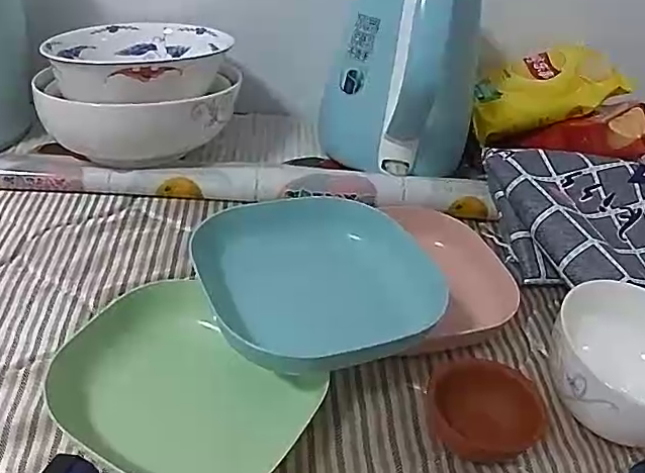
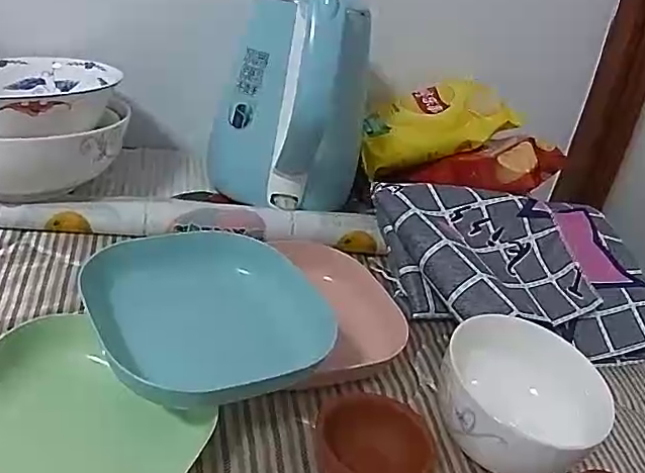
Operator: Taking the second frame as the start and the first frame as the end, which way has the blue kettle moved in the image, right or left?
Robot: right
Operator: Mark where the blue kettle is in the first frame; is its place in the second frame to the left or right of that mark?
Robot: left
